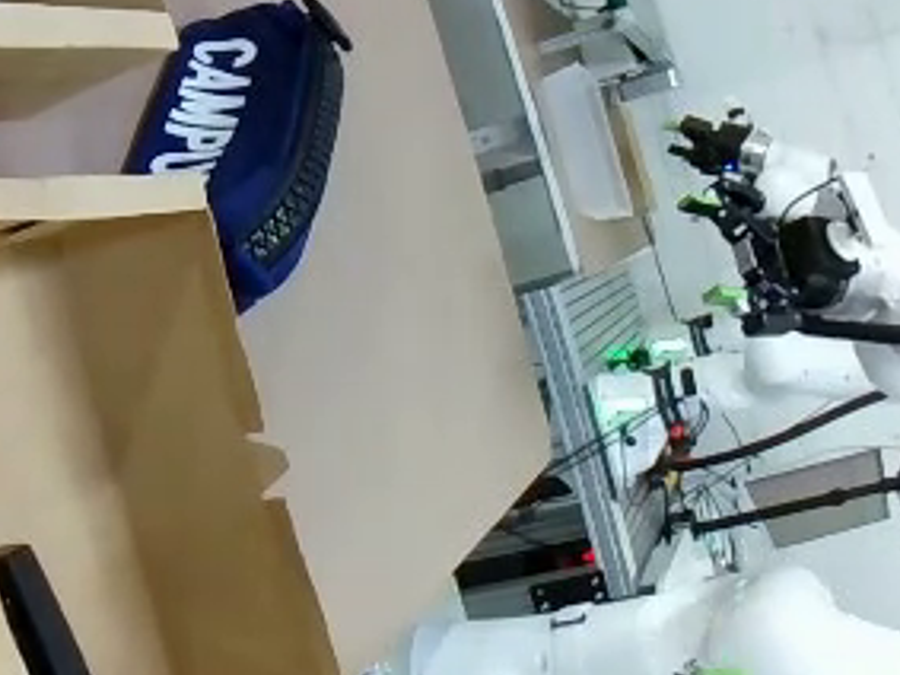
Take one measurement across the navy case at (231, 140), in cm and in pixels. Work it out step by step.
Physical span ≈ 10.8 cm
Endpoints: (143, 112), (328, 171)
Apparent span = √((328 - 143)² + (171 - 112)²) = 194 px
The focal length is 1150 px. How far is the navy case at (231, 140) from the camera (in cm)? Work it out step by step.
Distance from the camera = focal length × physical span / apparent span = 1150 × 10.8 / 194 = 64.0 cm
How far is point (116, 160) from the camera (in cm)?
56.7
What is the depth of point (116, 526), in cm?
50.2
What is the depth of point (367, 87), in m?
0.912
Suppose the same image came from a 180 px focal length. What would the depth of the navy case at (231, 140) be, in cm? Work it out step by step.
Distance from the camera = focal length × physical span / apparent span = 180 × 10.8 / 194 = 10.0 cm
